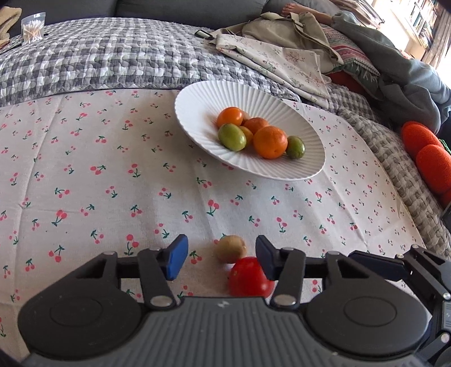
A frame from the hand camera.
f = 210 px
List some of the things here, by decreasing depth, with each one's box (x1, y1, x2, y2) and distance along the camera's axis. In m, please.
red plush object: [327, 71, 370, 99]; 0.569 m
beige fabric bag: [212, 12, 343, 73]; 0.546 m
patterned cushion: [321, 25, 380, 98]; 0.500 m
floral cloth: [215, 34, 331, 109]; 0.475 m
orange fruit: [243, 117, 269, 135]; 0.270 m
white fluted plate: [175, 81, 325, 181]; 0.265 m
orange fruit: [216, 107, 243, 128]; 0.260 m
orange fruit: [239, 126, 253, 147]; 0.256 m
green fruit: [286, 136, 305, 159]; 0.249 m
orange fruit: [253, 126, 288, 159]; 0.241 m
green fruit: [218, 123, 246, 151]; 0.231 m
floral cloth: [0, 89, 423, 359]; 0.183 m
small brown potato: [214, 235, 247, 264]; 0.165 m
red tomato: [228, 257, 275, 298]; 0.145 m

